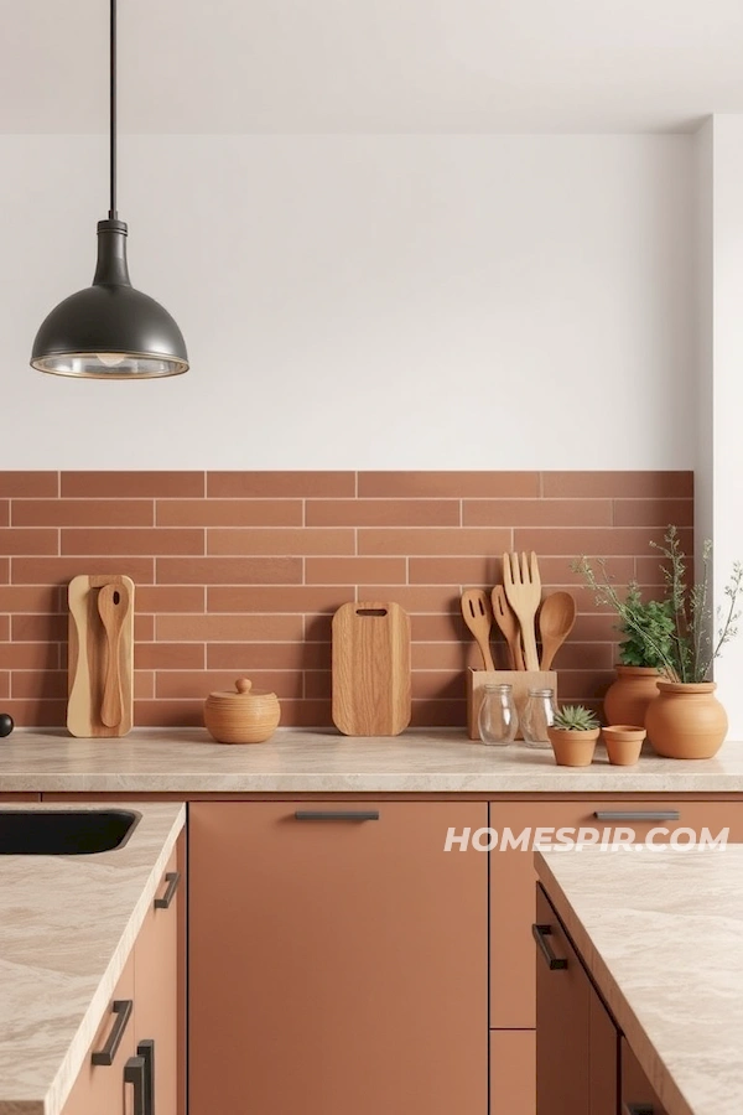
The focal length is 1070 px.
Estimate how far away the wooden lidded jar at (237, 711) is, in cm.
291.6
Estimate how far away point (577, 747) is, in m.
2.629
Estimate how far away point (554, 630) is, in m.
3.158
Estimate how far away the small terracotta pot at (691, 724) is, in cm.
274.2
